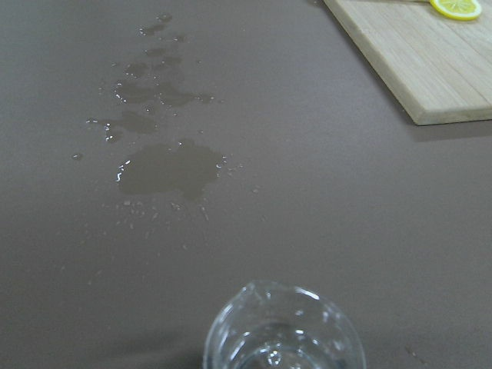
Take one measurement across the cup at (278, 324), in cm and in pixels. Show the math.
True size ≈ 7.3 cm
Edges: (212, 324), (351, 324)
Apparent size = 351 - 212 = 139 px
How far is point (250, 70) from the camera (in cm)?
36.1
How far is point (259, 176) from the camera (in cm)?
26.4
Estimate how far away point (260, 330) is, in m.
0.17
